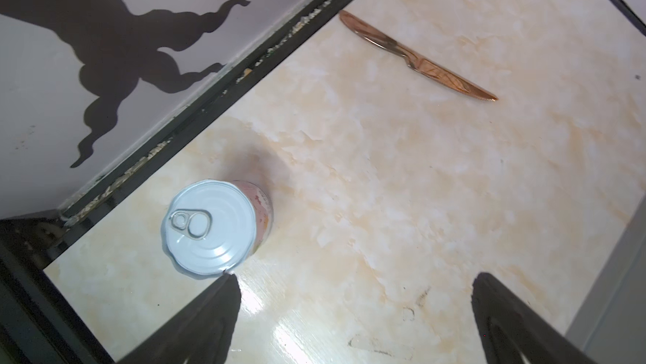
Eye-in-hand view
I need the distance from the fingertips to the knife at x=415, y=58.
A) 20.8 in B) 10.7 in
B
